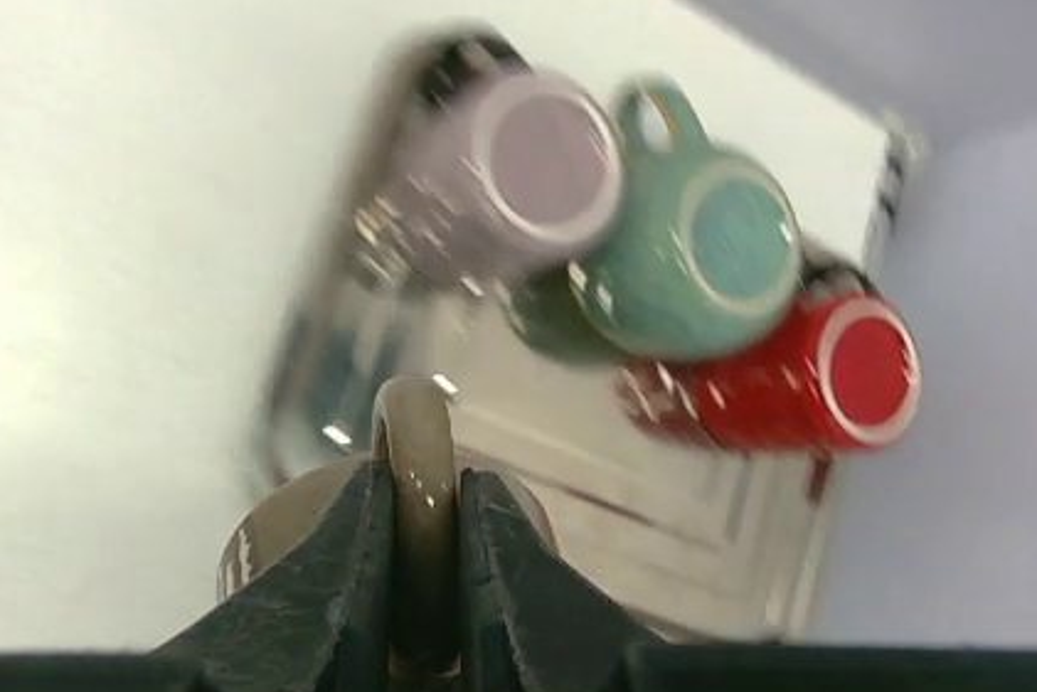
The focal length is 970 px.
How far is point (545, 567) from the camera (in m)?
0.101
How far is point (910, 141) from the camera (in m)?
0.647
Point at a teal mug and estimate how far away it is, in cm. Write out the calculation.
Pixel: (693, 277)
Edges: (662, 359), (721, 145)
Span in pixels = √((721 - 662)² + (359 - 145)²) = 222 px
Physical span ≈ 10.6 cm
Distance = focal length · physical span / span in pixels = 970 · 10.6 / 222 = 46.3 cm
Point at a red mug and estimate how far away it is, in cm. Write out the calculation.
Pixel: (831, 382)
Edges: (692, 438), (907, 332)
Span in pixels = √((907 - 692)² + (438 - 332)²) = 240 px
Physical span ≈ 12.5 cm
Distance = focal length · physical span / span in pixels = 970 · 12.5 / 240 = 50.5 cm
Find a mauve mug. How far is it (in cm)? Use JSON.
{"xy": [503, 183], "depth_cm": 40.6}
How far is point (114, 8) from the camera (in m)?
0.429
